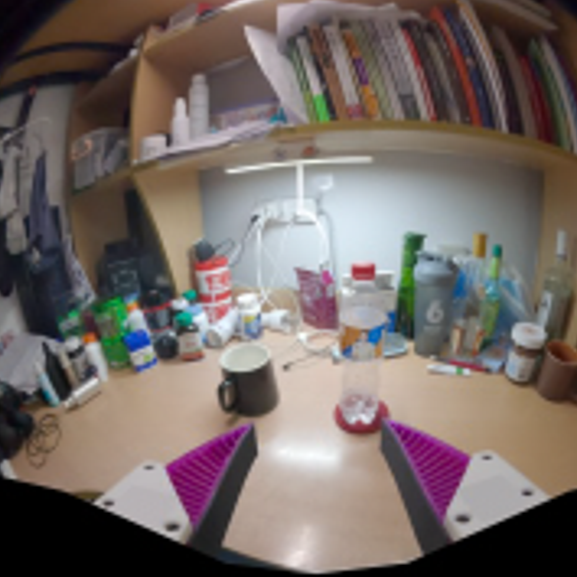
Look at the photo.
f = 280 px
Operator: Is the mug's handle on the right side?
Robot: No, the mug's handle is on the left side.
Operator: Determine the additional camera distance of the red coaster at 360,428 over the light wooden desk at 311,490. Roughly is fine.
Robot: 0.09 m
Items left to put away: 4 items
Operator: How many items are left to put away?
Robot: There are 4 items left to put away.
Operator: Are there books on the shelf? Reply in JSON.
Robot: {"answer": "yes"}
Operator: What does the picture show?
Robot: A gripper with purple ribbed fingers faces a cluttered wooden desk with a mug, many bottles and a shelf above.
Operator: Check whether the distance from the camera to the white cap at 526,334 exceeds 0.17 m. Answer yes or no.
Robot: Yes
